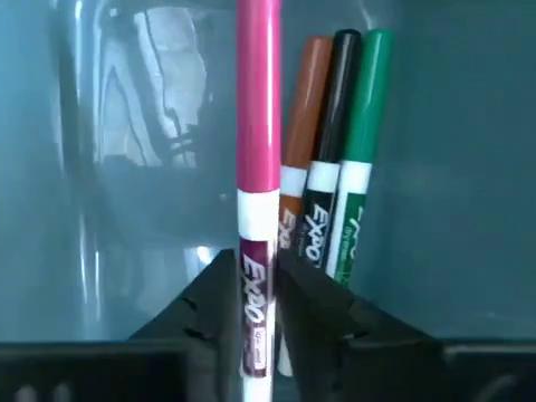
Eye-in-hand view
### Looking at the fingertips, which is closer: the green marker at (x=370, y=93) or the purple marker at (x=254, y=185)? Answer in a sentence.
When the green marker at (x=370, y=93) and the purple marker at (x=254, y=185) are compared by distance to the fingertips, the closer is the purple marker.

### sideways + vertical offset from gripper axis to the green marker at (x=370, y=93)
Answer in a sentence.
The gripper should go 42 mm to the right and 46 mm up.

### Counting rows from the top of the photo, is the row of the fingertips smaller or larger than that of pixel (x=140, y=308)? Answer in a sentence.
The row number is smaller for the fingertips.

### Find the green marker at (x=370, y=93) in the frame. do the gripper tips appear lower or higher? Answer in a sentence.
In the frame, the gripper tips appear lower than the green marker at (x=370, y=93).

